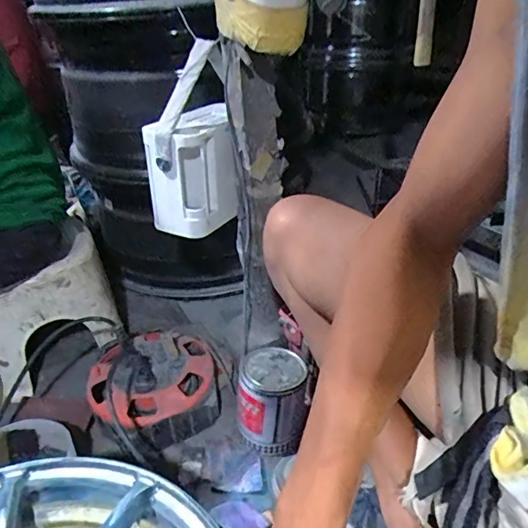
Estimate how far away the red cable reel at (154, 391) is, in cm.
78.7
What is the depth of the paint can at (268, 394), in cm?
75.7
